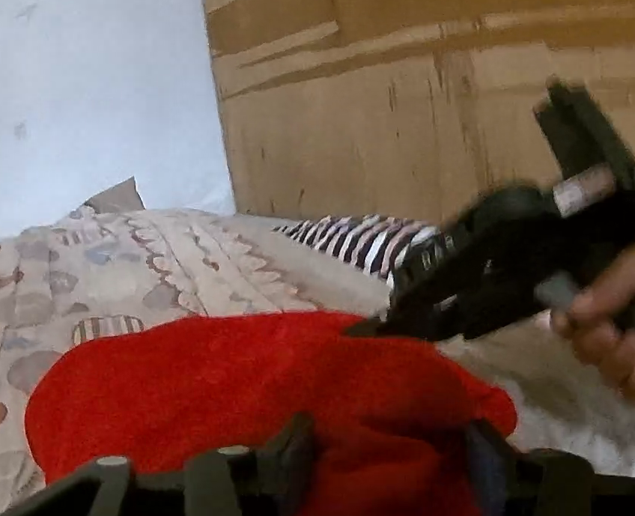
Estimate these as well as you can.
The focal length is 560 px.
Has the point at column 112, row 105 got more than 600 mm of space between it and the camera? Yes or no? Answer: Yes
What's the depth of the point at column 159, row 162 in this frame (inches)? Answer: About 62.4 in
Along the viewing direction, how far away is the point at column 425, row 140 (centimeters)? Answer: About 103.2 cm
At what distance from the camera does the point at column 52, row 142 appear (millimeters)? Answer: About 1396 mm
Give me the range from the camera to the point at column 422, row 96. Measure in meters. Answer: About 1.005 m
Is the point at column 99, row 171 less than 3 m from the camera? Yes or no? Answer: Yes
